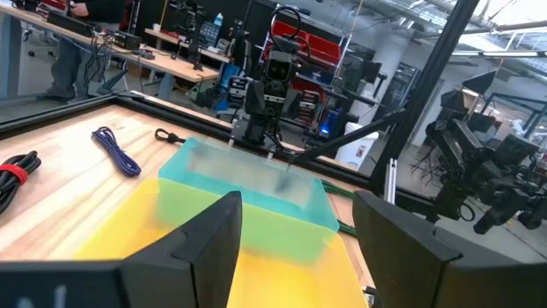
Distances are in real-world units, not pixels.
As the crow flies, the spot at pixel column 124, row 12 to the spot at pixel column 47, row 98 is 1.18 meters.
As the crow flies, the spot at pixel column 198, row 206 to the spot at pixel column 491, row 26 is 5.56 meters.
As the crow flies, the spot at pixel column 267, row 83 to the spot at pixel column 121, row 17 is 2.46 meters.
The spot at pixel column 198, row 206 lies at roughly 0.37 meters from the camera.
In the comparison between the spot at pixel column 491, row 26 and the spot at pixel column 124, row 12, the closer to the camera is the spot at pixel column 124, row 12.
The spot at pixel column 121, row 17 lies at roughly 2.42 meters from the camera.
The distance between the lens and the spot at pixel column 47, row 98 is 2.76 meters.
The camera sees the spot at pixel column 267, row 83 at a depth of 0.58 meters.
